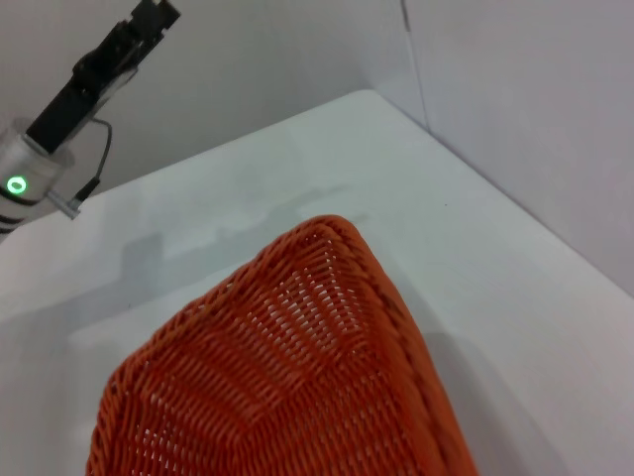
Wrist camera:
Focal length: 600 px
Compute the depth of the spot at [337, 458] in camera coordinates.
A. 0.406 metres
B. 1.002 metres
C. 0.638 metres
A.

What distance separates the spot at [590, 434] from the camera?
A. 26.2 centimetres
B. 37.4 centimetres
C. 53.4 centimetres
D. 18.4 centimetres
B.

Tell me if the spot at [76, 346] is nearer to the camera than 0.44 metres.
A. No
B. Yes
A.

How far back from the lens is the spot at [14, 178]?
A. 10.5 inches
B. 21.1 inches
B.

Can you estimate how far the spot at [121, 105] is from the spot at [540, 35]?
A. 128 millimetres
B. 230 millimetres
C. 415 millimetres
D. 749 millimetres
D.

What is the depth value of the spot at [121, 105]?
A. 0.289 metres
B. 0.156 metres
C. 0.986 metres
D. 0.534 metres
C.

